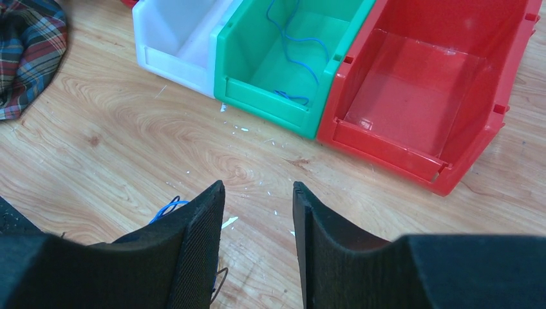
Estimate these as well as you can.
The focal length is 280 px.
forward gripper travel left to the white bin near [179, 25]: 277 millimetres
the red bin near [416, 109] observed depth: 283 millimetres
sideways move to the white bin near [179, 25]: Left: 114 millimetres
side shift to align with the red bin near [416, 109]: Right: 156 millimetres
